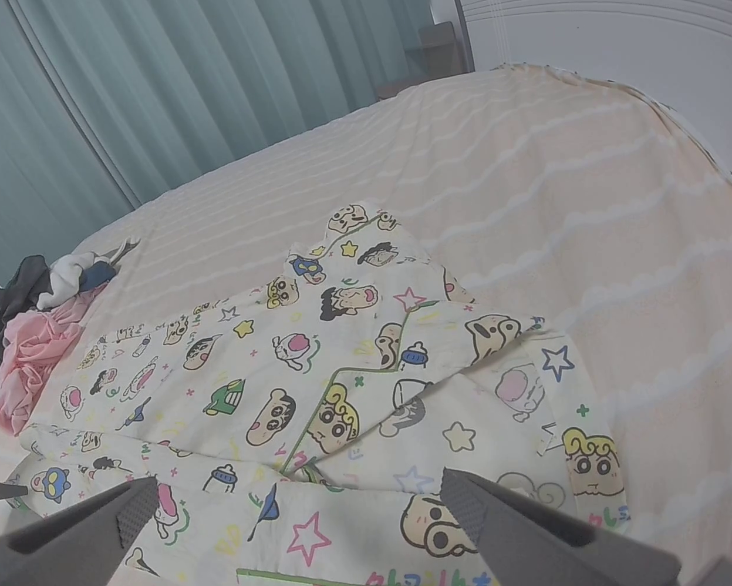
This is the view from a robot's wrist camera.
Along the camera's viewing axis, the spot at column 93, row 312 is 48.2 cm out.
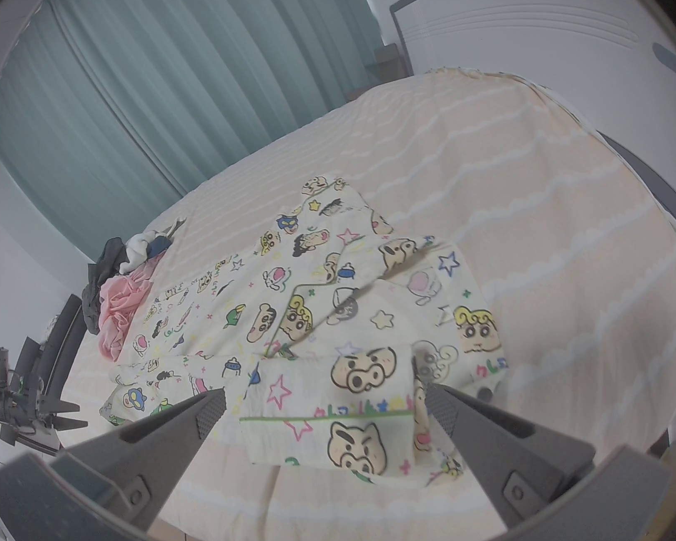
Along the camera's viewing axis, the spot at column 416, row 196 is 29.1 cm out.
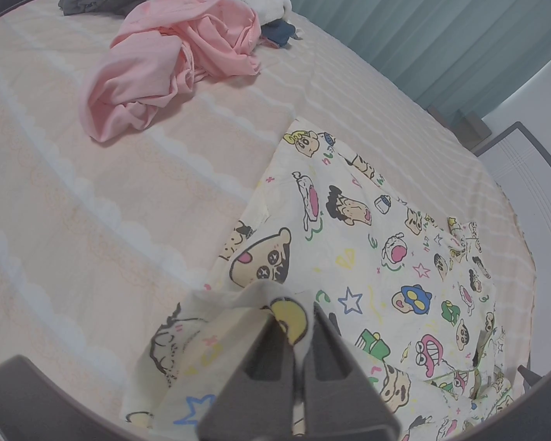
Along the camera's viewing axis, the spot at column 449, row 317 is 21.1 cm out.
